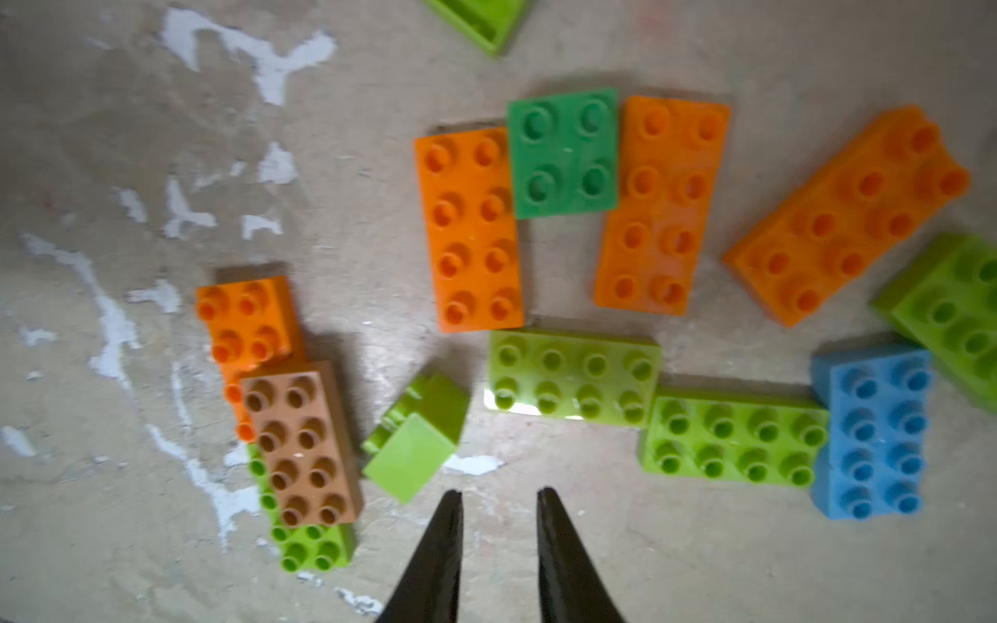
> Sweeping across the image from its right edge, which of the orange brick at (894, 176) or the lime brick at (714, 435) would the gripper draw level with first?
the orange brick
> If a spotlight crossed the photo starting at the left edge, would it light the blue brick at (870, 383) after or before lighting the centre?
after
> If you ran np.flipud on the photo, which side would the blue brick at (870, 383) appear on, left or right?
right
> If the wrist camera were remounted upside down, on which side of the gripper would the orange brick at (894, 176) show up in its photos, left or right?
left
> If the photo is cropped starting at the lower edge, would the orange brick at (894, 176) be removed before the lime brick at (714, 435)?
no
